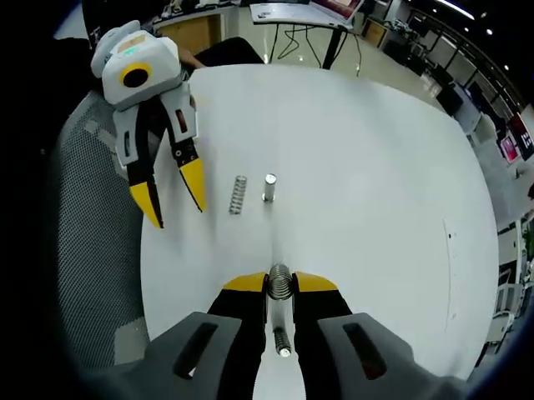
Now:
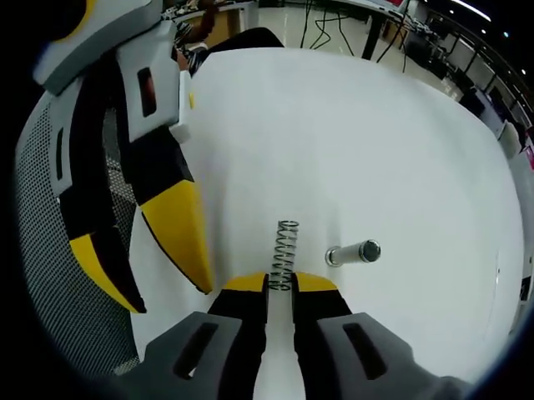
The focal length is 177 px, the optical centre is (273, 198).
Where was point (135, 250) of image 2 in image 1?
hidden
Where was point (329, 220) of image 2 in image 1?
[264, 179]
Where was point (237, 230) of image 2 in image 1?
[212, 186]
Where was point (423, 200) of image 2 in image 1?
[340, 168]
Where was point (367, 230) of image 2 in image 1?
[289, 185]
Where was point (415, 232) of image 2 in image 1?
[329, 188]
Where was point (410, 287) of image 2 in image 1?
[328, 224]
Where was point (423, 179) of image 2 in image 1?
[342, 155]
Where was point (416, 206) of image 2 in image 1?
[332, 172]
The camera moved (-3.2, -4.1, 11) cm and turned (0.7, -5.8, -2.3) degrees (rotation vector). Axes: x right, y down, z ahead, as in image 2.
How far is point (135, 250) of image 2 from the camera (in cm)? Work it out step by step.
Match in image 1: hidden, so can't triangulate
Depth ≈ 12.8 cm
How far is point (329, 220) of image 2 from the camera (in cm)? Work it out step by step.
Match in image 1: (264, 179)
Lens distortion: small
Without the rotation = (264, 179) rotated by (-0.7, 5.8, 2.3) degrees = (283, 181)
Disparity in x = 283 − 329 = -46 px
Pixels from centre = 283 − 273 = 10 px
Depth = (focal length × move right − pixels from centre × move ahead) ÷ disparity = (177 × (-3.2) − 10 × 11) ÷ (-46) = (-566.4 − 110) ÷ (-46) = -676.4 ÷ (-46) = 14.7 cm
